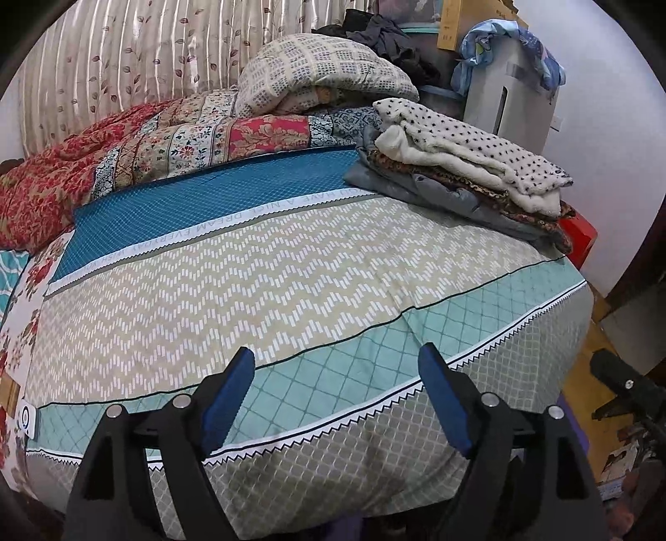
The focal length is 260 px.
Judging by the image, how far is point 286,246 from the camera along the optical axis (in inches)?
15.95

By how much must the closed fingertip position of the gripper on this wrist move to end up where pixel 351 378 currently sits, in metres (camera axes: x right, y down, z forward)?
(0.020, 0.067, 0.131)

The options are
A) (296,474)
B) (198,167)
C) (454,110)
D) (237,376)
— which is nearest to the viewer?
(237,376)

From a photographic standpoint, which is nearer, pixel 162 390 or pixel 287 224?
pixel 162 390

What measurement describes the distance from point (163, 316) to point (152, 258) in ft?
0.53

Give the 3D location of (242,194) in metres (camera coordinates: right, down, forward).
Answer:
(-0.210, -0.203, 0.537)

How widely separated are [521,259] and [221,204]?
0.64 meters

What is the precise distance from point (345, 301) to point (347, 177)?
33.9cm

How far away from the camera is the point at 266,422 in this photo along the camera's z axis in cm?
22.7

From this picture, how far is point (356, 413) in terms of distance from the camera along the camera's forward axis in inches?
9.18

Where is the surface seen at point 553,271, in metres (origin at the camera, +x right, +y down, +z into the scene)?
(0.450, -0.024, 0.382)

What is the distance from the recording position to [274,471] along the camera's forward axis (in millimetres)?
192

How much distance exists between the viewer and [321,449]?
207 mm

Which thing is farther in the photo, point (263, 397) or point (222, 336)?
point (222, 336)

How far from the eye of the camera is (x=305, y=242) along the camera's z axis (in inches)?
16.33

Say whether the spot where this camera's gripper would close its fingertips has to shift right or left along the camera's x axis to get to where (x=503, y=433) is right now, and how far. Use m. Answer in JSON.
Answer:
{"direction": "right", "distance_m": 0.052}

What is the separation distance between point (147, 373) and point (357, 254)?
35.0 cm

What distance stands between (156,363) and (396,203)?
0.51 metres

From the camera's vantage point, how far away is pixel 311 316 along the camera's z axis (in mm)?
317

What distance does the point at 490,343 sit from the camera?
281mm

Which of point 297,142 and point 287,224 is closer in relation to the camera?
point 287,224

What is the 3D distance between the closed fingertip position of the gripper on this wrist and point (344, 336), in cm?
17.2

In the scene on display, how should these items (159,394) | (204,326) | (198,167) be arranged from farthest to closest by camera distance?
(198,167) → (204,326) → (159,394)

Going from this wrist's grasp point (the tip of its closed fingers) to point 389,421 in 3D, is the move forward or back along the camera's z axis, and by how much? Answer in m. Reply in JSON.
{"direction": "forward", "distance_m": 0.099}

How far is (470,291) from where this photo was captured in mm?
346

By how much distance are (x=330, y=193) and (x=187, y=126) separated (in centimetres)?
53.9

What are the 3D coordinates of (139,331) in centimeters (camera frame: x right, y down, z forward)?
(-28.7, 7.0, 29.4)
